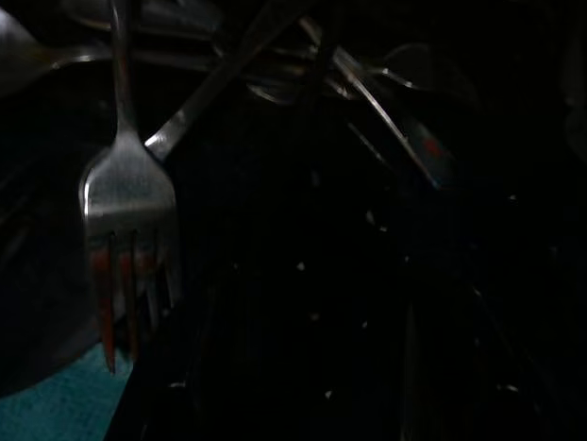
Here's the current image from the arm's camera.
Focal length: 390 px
**Question:** Report the depth value at the silver fork near [128, 196]. Report lengths in meters. Just the number.
**Answer:** 0.105

**Question:** Pick the farther one: point [80, 362] or point [447, 252].
**Answer:** point [447, 252]

**Question:** Tell me if point [31, 246] is farther away than point [243, 76].
**Answer:** no

**Question:** What's the depth of point [427, 170] in this frame? Report lengths in meters. Just the number.
**Answer:** 0.148

**Question:** What's the 3D distance the silver fork near [128, 196] to point [243, 76]? Report lengths in meters. Just the number.
**Answer:** 0.060

**Question:** Depth estimate for point [410, 317], please. Report lengths in meters. Just the number.
**Answer:** 0.083

